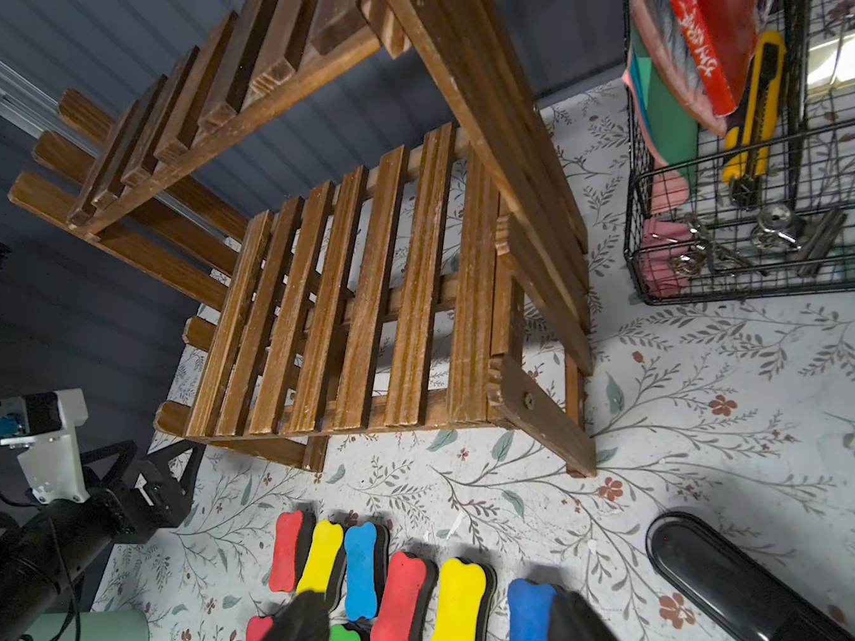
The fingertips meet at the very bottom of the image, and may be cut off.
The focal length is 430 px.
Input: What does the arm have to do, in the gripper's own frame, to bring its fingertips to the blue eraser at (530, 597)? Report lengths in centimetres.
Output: right: 5.9 cm, then down: 16.9 cm, then forward: 13.2 cm
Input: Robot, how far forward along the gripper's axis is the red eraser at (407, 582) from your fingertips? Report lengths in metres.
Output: 0.172 m
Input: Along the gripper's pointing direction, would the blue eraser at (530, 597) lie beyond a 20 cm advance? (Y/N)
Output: N
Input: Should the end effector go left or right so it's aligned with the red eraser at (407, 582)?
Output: left
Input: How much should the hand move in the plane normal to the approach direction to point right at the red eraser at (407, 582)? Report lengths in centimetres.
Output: left: 2.9 cm, then down: 20.6 cm
